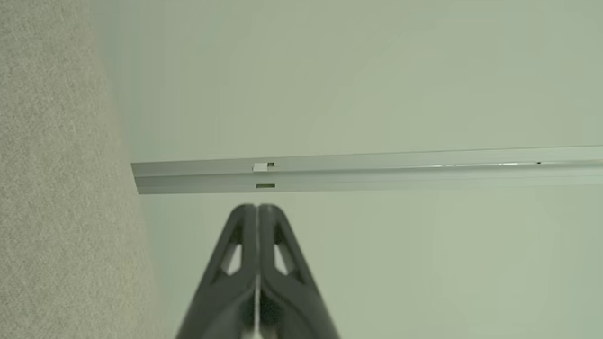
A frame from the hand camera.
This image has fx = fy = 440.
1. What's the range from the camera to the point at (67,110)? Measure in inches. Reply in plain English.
The point at (67,110) sits 10.9 inches from the camera.
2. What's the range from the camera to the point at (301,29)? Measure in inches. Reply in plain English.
The point at (301,29) sits 25.1 inches from the camera.
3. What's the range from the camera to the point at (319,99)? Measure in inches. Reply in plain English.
The point at (319,99) sits 26.9 inches from the camera.
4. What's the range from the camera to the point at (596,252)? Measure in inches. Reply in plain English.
The point at (596,252) sits 32.3 inches from the camera.
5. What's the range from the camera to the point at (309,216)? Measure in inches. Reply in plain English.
The point at (309,216) sits 31.1 inches from the camera.
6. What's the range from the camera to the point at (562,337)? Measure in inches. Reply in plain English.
The point at (562,337) sits 36.6 inches from the camera.
